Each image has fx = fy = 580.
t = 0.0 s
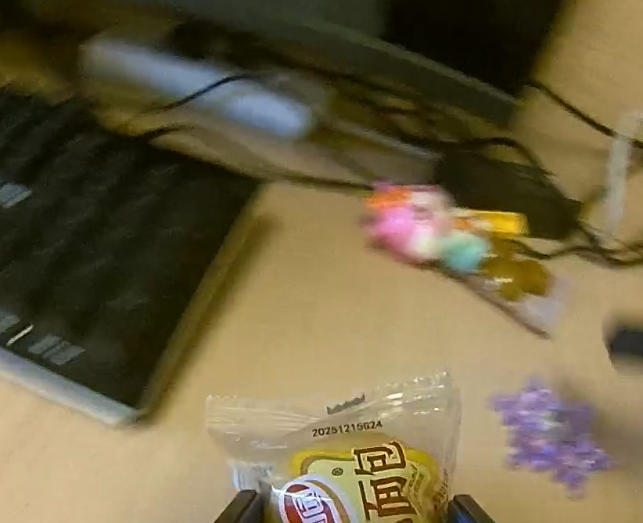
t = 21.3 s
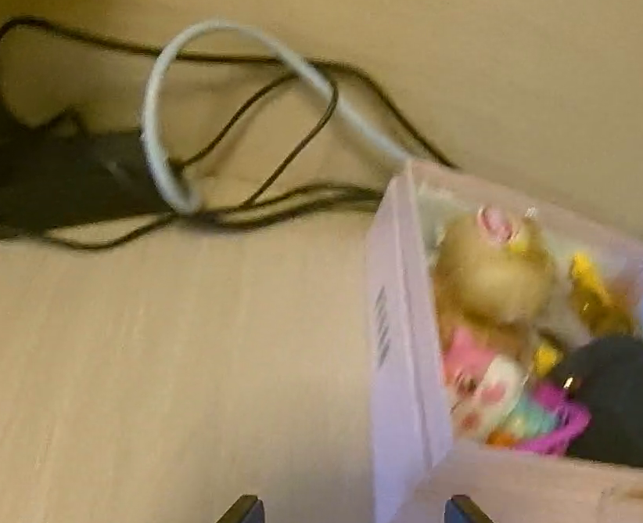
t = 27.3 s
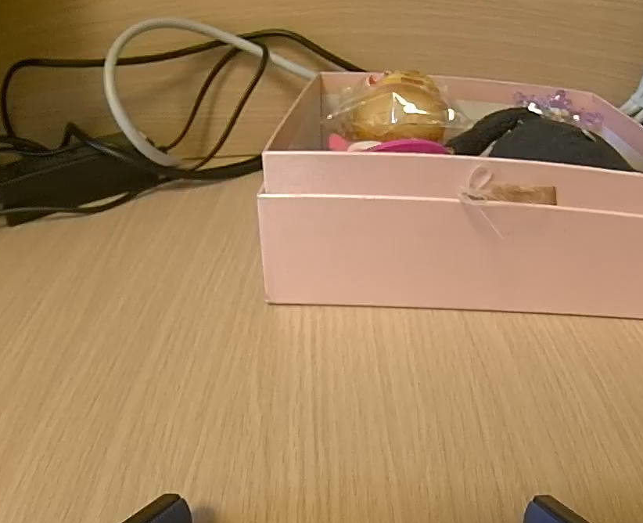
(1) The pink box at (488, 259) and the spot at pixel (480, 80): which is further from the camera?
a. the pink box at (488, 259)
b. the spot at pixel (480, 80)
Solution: b. the spot at pixel (480, 80)
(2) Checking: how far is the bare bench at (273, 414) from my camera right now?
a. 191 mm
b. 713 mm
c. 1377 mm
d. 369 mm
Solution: a. 191 mm
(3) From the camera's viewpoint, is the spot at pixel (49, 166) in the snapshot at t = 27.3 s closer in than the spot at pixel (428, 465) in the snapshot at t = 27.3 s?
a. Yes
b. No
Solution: b. No
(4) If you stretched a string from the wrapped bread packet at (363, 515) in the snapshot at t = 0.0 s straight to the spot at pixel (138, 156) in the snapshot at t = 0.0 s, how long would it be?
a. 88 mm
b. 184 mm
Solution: b. 184 mm
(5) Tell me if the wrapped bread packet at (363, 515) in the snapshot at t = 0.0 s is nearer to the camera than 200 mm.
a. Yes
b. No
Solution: a. Yes
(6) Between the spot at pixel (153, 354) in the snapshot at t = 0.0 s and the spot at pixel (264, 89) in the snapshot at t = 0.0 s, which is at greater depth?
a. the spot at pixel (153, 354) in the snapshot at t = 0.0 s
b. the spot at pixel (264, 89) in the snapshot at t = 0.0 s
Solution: b. the spot at pixel (264, 89) in the snapshot at t = 0.0 s
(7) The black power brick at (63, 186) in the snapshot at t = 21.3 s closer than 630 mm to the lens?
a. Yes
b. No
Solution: a. Yes
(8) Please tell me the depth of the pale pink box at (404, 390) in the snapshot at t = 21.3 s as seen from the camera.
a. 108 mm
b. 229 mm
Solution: b. 229 mm
